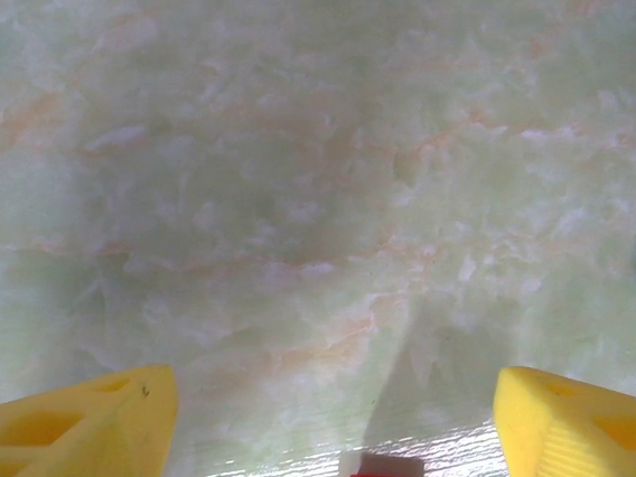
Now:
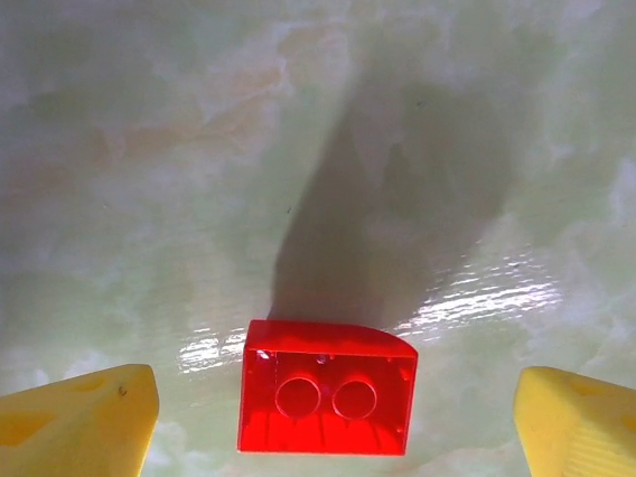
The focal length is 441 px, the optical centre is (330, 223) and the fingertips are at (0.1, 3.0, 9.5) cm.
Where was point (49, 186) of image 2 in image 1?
[235, 384]
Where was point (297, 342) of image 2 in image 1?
out of view
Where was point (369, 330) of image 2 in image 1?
out of view
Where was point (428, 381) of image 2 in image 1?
out of view
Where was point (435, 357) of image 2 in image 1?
out of view
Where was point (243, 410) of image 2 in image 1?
out of view
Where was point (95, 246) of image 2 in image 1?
[257, 423]
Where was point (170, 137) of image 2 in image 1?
[307, 356]
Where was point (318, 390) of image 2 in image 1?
out of view
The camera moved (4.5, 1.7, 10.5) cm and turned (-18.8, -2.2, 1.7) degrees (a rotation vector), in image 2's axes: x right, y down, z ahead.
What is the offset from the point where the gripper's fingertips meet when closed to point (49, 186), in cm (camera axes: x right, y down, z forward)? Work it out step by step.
Same point in image 1: (235, 384)
Lens distortion: small
With the camera's turn undone = (235, 384) rotated by (18.8, 2.2, -1.7) degrees = (260, 234)
Disparity in x = 260 − 49 = 211 px
Pixels from centre = 260 − 330 = -70 px
Depth = (focal length × move right − pixels from centre × move ahead) ÷ disparity = (441 × 4.5 − (-70) × 10.5) ÷ 211 = (1984.5 − (-735)) ÷ 211 = 2719.5 ÷ 211 = 12.9 cm
Right of the camera = (x − centre x) × depth ÷ focal length = (49 − 330) × 12.9 ÷ 441 = -8.2 cm
Down from the camera = (y − centre y) × depth ÷ focal length = (186 − 223) × 12.9 ÷ 441 = -1.1 cm
From the fingertips = (right, down, depth) − fingertips = (-8.2, -1.1, 12.9) − (0.1, 3.0, 9.5) = (-8.3, -4.1, 3.4) cm
Between the fingers? no
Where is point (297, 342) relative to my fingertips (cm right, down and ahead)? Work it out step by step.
Same point in image 1: out of view, so can't triangulate
Depth ≈ 12.2 cm
Right of the camera = (x − centre x) × depth ÷ focal length = (297 − 330) × 12.2 ÷ 441 = -0.9 cm
Down from the camera = (y − centre y) × depth ÷ focal length = (342 − 223) × 12.2 ÷ 441 = 3.3 cm
From the fingertips = (right, down, depth) − fingertips = (-0.9, 3.3, 12.2) − (0.1, 3.0, 9.5) = (-1.0, 0.3, 2.7) cm
Between the fingers? no
